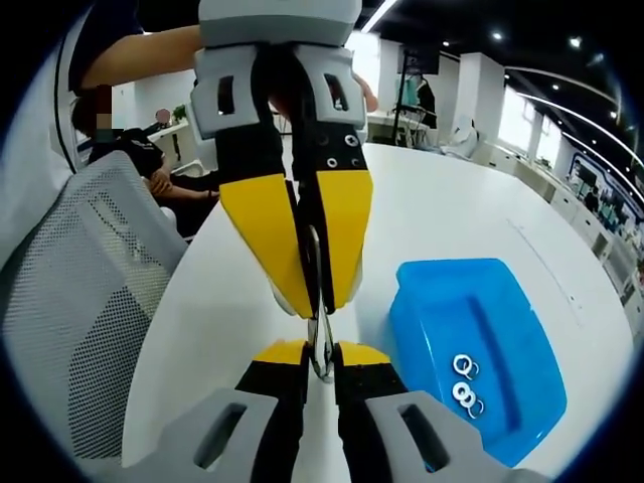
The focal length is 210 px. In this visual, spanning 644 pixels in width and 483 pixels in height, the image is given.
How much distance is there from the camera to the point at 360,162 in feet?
0.238

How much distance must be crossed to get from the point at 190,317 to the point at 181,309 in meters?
0.016

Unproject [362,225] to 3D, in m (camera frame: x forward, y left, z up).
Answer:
(0.071, -0.013, 0.007)

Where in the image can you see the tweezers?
[318,332]

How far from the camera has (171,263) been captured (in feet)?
0.699

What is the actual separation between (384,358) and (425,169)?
53.7 centimetres

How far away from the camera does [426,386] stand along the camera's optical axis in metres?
0.096

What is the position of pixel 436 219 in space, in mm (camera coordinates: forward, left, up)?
(299, -176, 41)

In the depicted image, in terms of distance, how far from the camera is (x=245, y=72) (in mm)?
64

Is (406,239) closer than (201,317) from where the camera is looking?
No

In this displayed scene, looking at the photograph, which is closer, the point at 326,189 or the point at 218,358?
the point at 326,189

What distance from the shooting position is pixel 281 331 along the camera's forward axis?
0.158m

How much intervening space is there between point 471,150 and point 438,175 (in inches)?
69.70

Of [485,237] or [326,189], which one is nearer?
[326,189]

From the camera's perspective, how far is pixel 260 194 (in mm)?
62

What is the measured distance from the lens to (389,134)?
2.059 meters

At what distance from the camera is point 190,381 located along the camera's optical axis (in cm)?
11.3

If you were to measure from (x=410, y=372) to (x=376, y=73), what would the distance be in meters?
4.372
